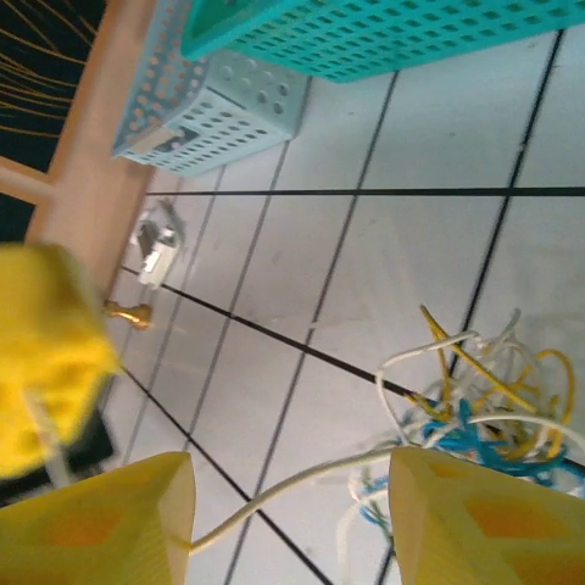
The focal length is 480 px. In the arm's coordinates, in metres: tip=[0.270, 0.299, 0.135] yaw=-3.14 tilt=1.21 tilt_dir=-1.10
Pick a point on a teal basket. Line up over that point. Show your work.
Teal basket: pixel (340, 42)
Going straight down, the gripper lands at: (573, 512)
Error right in the image ~ -0.022 m
Error up in the image ~ 0.228 m
Image right, in the arm's axes = (cos(yaw), sin(yaw)) = (cos(-3.14), sin(-3.14)) = (-1.000, -0.002)
Image up, in the arm's axes = (-sin(yaw), cos(yaw)) = (0.002, -1.000)
Move = error right * image right + error up * image up = -0.022 * (-1.000, -0.002) + 0.228 * (0.002, -1.000) = (0.022, -0.228) m
Target = tip + move = (0.270, 0.299) + (0.022, -0.228) = (0.292, 0.071) m
Length of the move = sqrt(0.022**2 + (-0.228)**2) = 0.229 m
Lined up before moving (within 0.02 m)? 0.229 >= 0.02, so no
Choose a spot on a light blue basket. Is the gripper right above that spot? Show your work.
Light blue basket: pixel (212, 110)
Going straight down, the gripper lands at: (573, 512)
Error right in the image ~ -0.130 m
Error up in the image ~ 0.268 m
Image right, in the arm's axes = (cos(yaw), sin(yaw)) = (cos(-3.14), sin(-3.14)) = (-1.000, -0.002)
Image up, in the arm's axes = (-sin(yaw), cos(yaw)) = (0.002, -1.000)
Move = error right * image right + error up * image up = -0.130 * (-1.000, -0.002) + 0.268 * (0.002, -1.000) = (0.131, -0.268) m
Target = tip + move = (0.270, 0.299) + (0.131, -0.268) = (0.401, 0.031) m
Length of the move = sqrt(0.131**2 + (-0.268)**2) = 0.298 m
Lined up (within 0.02 m)? 0.298 >= 0.02, so no
